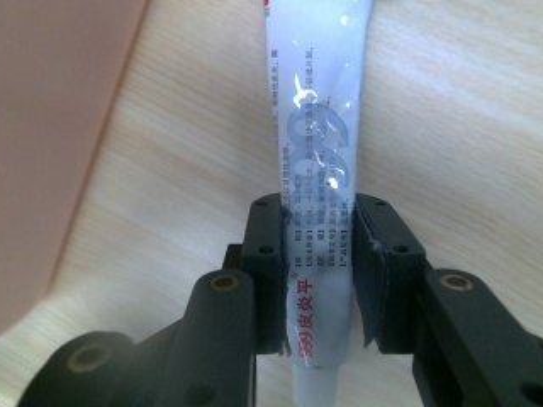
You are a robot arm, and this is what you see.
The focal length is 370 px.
Prompt: depth of pixel (462,153)
Response: Roughly 104 mm.

Prompt: how about the white tube at (316,153), is it farther than 200 mm from the camera
True or false?
Response: false

Prompt: please estimate depth for pixel (336,358)
Response: Estimated at 102 mm.

Prompt: What's the camera's distance to pixel (335,287)?
Response: I'd say 95 mm.

Prompt: Is pixel (235,29) nearer to the camera than pixel (365,223), or the other way round?
Response: Pixel (365,223) sits closer.

Prompt: depth from camera for pixel (287,112)
Response: Maybe 87 mm.

Prompt: the depth at pixel (474,100)?
Response: Looks like 101 mm.

